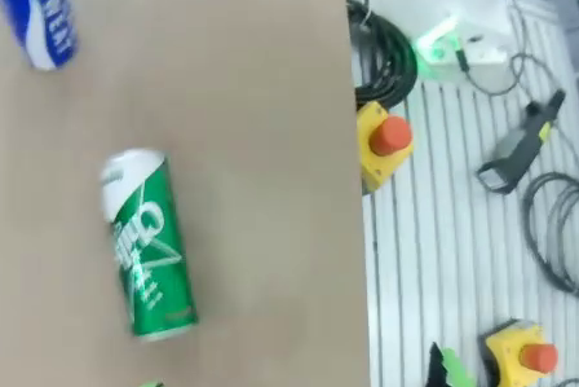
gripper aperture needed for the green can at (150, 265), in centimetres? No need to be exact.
Around 5 centimetres, I'd say.
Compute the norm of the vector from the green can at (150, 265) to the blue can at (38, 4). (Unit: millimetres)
That's roughly 204 millimetres.
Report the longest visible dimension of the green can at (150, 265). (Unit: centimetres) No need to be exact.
13 centimetres, roughly.
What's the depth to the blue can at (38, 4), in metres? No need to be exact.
It's about 0.26 metres away.
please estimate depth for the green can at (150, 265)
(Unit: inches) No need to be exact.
About 13 inches.
